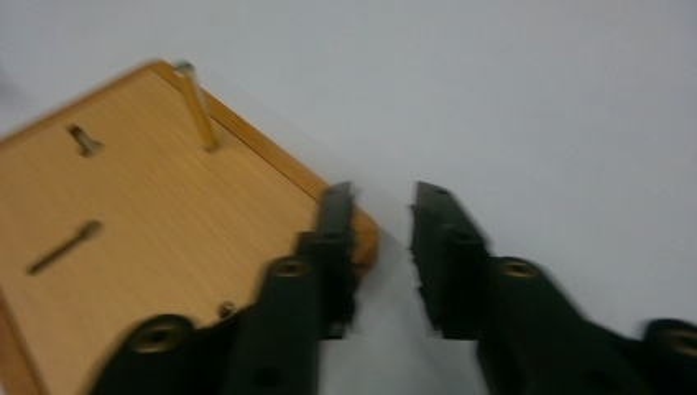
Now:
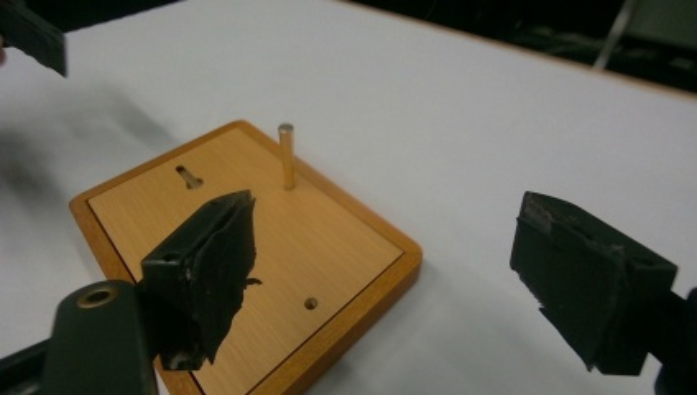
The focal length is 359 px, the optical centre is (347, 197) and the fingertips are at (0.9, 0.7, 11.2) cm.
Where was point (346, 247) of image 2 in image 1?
[277, 228]
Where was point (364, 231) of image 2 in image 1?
[302, 204]
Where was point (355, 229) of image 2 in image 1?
[292, 202]
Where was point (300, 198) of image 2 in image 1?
[224, 162]
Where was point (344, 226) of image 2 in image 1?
[277, 198]
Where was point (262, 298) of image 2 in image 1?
[163, 305]
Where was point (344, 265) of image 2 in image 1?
[272, 253]
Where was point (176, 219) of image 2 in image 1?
[63, 200]
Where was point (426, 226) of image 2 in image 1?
[387, 185]
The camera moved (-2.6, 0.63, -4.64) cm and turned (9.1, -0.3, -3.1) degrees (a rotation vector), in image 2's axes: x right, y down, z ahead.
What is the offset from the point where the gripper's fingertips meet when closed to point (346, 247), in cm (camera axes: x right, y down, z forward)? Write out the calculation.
Match in image 1: (277, 228)
Lens distortion: small
With the camera's turn undone = (277, 228) rotated by (-9.1, 0.3, 3.1) degrees = (274, 283)
Disparity in x = 274 - 346 = -72 px
Pixels from centre = 274 - 347 = -73 px
Depth = (focal length * move right - pixels from centre * move ahead) / disparity = (359 * (-2.6) - (-73) * (-4.64)) / (-72) = (-933.4 - 338.72) / (-72) = -1272.12 / (-72) = 17.7 cm
Right of the camera = (x - centre x) * depth / focal length = (346 - 347) * 17.7 / 359 = 0.0 cm
Down from the camera = (y - centre y) * depth / focal length = (247 - 197) * 17.7 / 359 = 2.5 cm
From the fingertips = (right, down, depth) - fingertips = (0.0, 2.5, 17.7) - (0.9, 0.7, 11.2) = (-0.9, 1.8, 6.5) cm
Between the fingers? no
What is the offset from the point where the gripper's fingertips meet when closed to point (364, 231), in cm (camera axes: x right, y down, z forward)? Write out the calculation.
Match in image 1: (302, 204)
Lens distortion: small
With the camera's turn undone = (302, 204) rotated by (-9.1, 0.3, 3.1) degrees = (301, 259)
Disparity in x = 301 - 364 = -63 px
Pixels from centre = 301 - 347 = -46 px
Depth = (focal length * move right - pixels from centre * move ahead) / disparity = (359 * (-2.6) - (-46) * (-4.64)) / (-63) = (-933.4 - 213.44) / (-63) = -1146.84 / (-63) = 18.2 cm
Right of the camera = (x - centre x) * depth / focal length = (364 - 347) * 18.2 / 359 = 0.9 cm
Down from the camera = (y - centre y) * depth / focal length = (231 - 197) * 18.2 / 359 = 1.7 cm
From the fingertips = (right, down, depth) - fingertips = (0.9, 1.7, 18.2) - (0.9, 0.7, 11.2) = (0.0, 1.0, 7.0) cm
Between the fingers? no
